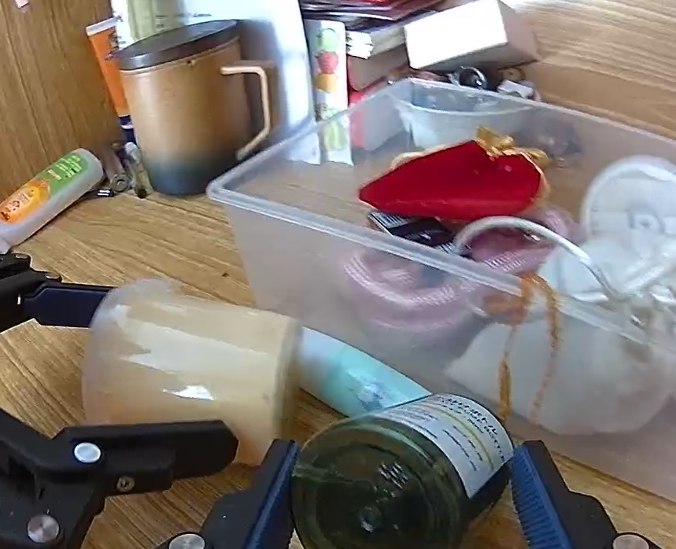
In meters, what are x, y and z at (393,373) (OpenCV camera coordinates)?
(0.019, 0.034, 0.165)

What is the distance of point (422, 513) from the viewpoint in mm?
94

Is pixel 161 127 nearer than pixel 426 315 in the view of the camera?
No

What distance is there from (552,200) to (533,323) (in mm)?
145

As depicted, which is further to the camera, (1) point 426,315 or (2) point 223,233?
(2) point 223,233

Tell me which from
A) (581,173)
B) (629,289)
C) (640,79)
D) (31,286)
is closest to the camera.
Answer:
(629,289)

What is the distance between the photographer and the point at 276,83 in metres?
0.282

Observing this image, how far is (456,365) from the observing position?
0.152 meters

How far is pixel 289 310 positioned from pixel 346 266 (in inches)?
2.09

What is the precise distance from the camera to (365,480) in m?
0.097

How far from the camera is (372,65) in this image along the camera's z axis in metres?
0.294

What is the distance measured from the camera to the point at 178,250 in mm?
275

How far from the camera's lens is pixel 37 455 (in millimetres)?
89

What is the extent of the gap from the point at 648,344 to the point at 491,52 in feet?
0.742

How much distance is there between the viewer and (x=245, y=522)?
0.080 meters

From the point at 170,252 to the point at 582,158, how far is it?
0.229 metres

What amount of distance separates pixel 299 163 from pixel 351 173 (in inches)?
1.73

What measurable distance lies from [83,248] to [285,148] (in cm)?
17.4

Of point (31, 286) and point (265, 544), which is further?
point (31, 286)

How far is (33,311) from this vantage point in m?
0.173

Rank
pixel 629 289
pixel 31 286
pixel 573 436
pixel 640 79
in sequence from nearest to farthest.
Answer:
pixel 629 289, pixel 573 436, pixel 31 286, pixel 640 79

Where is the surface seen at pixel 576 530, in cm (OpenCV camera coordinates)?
(4.1, 4.5, 7.0)

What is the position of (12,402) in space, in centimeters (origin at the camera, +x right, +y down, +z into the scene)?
(-16.3, 5.6, 19.6)
